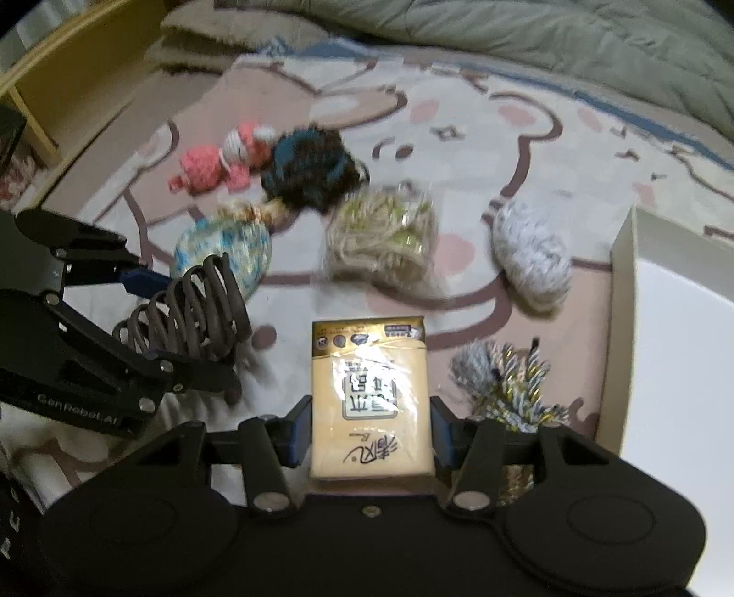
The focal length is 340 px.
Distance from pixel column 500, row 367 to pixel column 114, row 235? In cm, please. 23.7 centimetres
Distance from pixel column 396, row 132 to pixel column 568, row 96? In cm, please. 26.5 centimetres
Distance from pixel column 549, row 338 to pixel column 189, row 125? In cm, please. 51.7 centimetres
